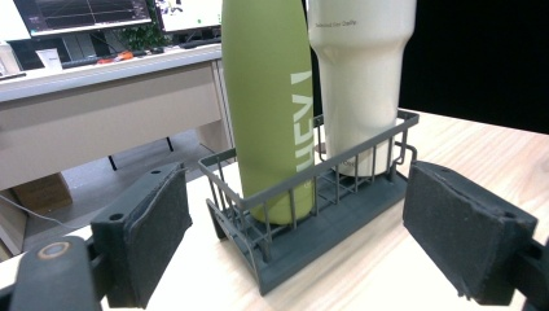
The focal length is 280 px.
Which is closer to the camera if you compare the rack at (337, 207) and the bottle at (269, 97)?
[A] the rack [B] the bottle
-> B
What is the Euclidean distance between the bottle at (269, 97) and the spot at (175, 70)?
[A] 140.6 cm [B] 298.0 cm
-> A
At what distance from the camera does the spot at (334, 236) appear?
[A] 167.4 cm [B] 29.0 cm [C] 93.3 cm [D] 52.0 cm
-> B
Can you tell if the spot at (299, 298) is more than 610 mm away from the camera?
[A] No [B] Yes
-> A
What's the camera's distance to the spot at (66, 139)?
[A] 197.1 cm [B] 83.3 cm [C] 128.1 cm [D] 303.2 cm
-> C
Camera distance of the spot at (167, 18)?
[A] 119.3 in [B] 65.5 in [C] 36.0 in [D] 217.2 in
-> B
